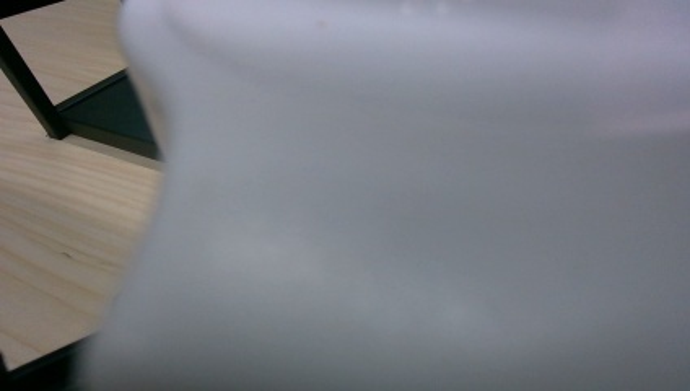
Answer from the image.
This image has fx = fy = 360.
I want the depth gap: how far behind point (x=80, y=315) is point (x=44, y=113) (m)? Tell me briefly.
Approximately 0.068 m.

Which sits further from the lens, point (x=129, y=144) or point (x=82, y=297)? Tell me briefly.
Farther: point (x=129, y=144)

Camera distance of point (x=30, y=351) (m)? Tell me briefly.
Close to 0.119 m.

need distance point (x=44, y=113) to point (x=129, y=144)
Measure in m. Tell me briefly.
Best guess: 0.049 m.

